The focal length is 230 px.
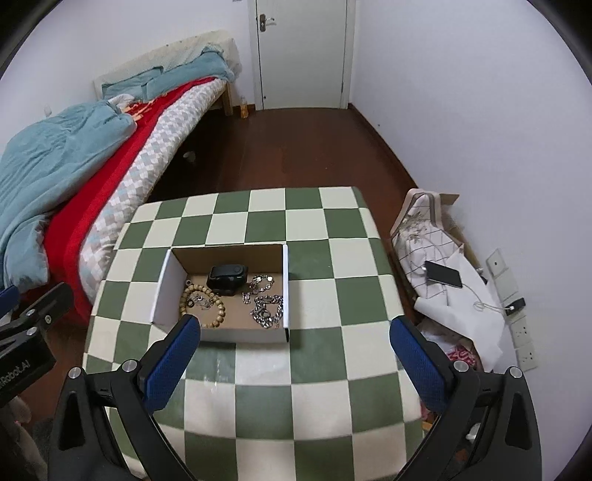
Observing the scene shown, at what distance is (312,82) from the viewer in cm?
174.3

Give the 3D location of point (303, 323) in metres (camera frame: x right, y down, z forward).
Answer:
(0.013, 0.103, 0.317)

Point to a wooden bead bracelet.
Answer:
(219, 307)

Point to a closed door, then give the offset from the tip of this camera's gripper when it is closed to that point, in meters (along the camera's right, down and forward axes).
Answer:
(301, 55), offset (0.060, -1.813, 1.375)

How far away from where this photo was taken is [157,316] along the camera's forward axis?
0.252 m

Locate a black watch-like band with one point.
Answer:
[225, 279]

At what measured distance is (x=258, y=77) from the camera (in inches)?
65.56

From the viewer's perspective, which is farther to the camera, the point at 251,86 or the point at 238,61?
the point at 251,86

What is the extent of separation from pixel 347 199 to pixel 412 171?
3.047ft

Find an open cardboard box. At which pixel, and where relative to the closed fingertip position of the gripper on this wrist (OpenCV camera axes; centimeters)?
(168, 286), offset (-18.4, 1.4, 16.3)

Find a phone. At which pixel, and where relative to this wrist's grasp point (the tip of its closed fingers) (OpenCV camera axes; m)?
(443,273), offset (0.479, 0.036, 0.495)

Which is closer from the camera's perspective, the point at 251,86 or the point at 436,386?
the point at 436,386

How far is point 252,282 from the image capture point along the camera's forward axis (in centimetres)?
35.3

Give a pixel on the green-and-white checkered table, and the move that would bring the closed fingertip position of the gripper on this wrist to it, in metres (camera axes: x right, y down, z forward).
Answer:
(318, 355), offset (0.031, 0.105, 0.159)

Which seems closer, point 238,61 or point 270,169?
point 270,169

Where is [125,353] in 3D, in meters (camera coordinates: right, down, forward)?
(-0.277, 0.168, 0.271)

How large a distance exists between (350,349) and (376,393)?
0.250 feet

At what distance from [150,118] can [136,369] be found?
3.813 ft

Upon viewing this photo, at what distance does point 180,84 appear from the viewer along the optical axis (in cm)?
121.8

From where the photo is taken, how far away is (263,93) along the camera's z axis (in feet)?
5.949

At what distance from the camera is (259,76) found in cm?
165.4

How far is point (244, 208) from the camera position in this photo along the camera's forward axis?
0.456 metres

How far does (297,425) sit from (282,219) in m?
0.352
